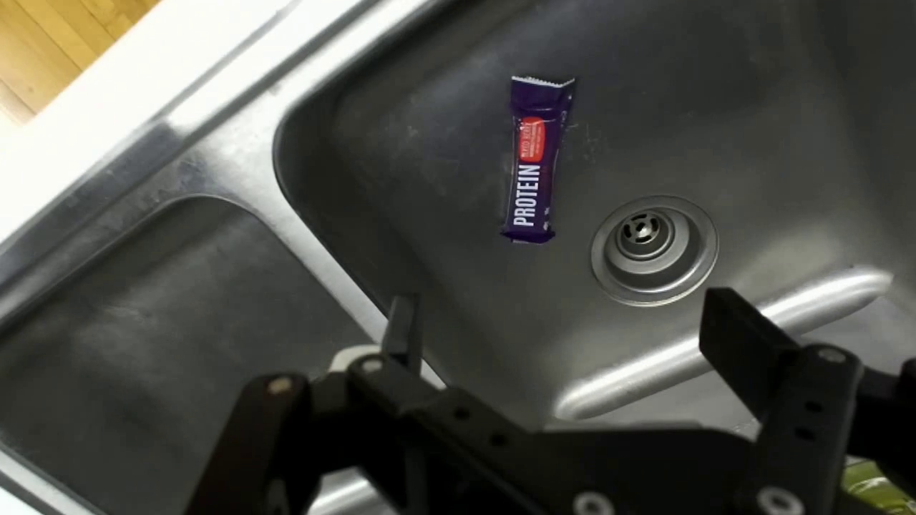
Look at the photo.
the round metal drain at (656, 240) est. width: 10.9 cm
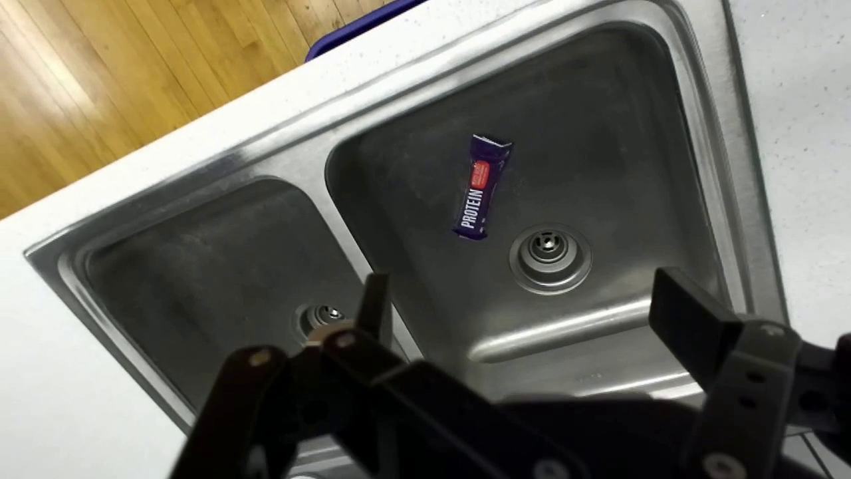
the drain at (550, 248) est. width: 10.9 cm
